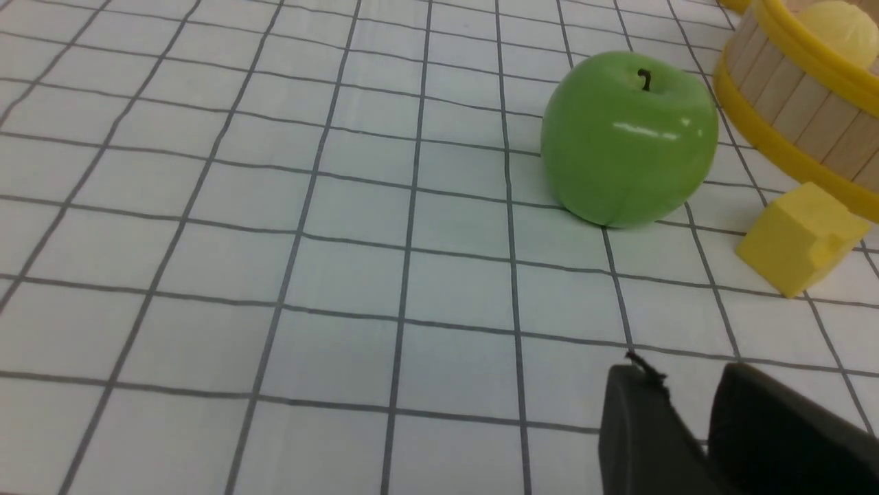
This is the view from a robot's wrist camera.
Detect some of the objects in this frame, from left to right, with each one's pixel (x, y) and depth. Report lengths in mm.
green apple: [627, 138]; 263 mm
yellow block: [803, 234]; 283 mm
yellow basket: [812, 112]; 346 mm

